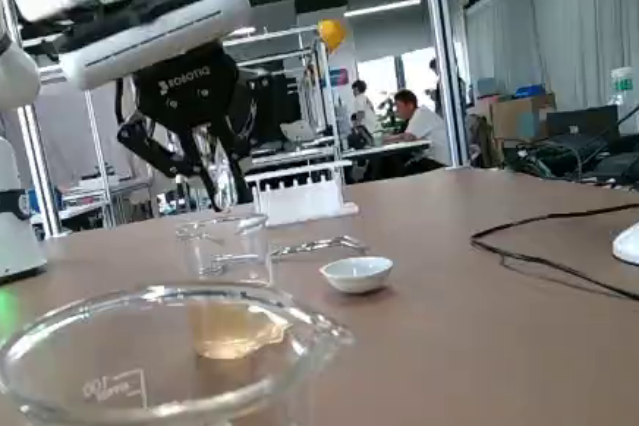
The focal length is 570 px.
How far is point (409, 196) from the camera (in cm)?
113.9
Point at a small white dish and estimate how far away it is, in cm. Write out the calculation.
Position in the image: (356, 274)
Endpoints: (323, 275), (389, 275)
Span in the image = 389 - 323 = 66 px
Physical span ≈ 6.1 cm
Depth = focal length × physical span / span in the image = 570 × 6.1 / 66 = 52.7 cm
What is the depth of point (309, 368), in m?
0.103
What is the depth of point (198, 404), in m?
0.094
